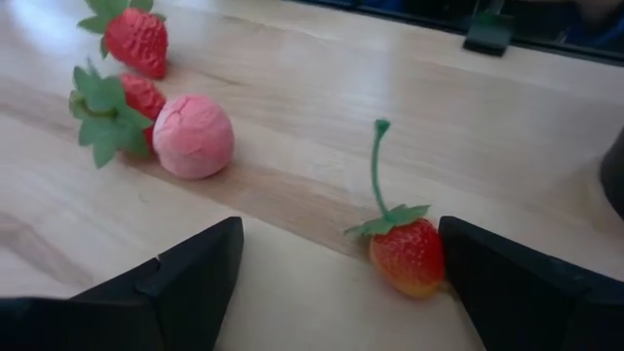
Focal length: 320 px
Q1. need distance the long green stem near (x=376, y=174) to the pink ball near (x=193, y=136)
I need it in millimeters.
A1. around 76 millimeters

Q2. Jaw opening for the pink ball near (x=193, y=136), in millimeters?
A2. around 30 millimeters

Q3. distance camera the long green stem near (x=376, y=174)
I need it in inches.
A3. around 5.4 inches

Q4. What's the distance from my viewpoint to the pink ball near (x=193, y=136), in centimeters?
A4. around 11.9 centimeters

